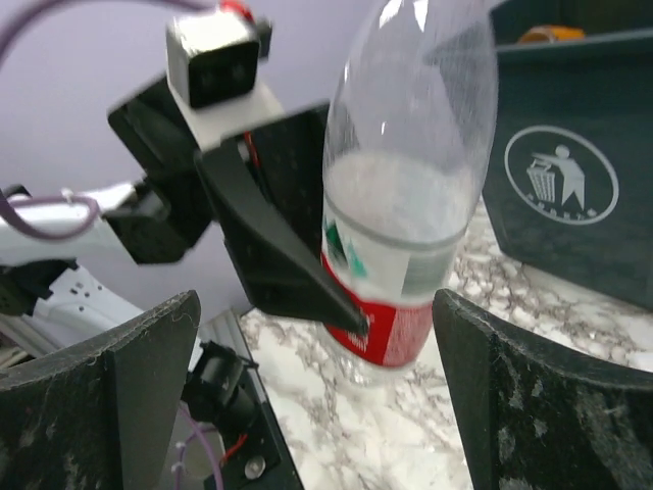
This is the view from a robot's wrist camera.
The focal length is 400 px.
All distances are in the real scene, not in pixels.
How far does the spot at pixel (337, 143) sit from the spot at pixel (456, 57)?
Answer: around 5.0 cm
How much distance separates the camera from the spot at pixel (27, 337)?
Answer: around 67.7 cm
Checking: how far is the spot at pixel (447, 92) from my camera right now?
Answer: around 11.9 cm
